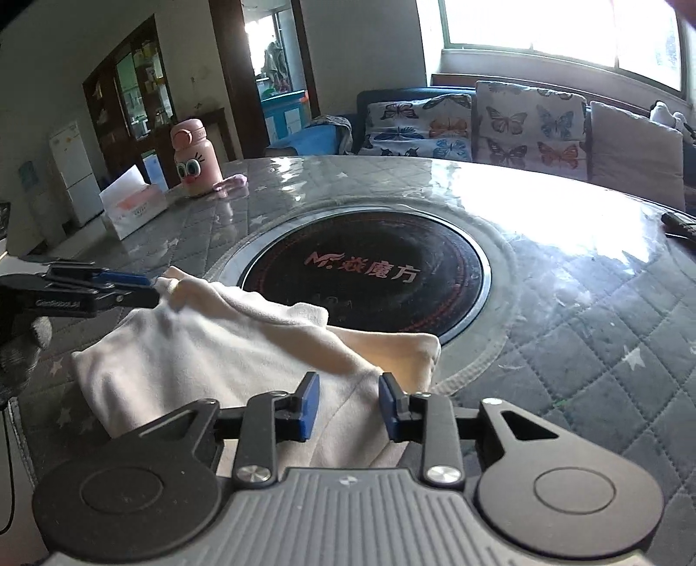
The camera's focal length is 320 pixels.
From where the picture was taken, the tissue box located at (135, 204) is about 19 inches away.
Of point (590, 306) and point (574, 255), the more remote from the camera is point (574, 255).
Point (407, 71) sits 63 inches from the camera.
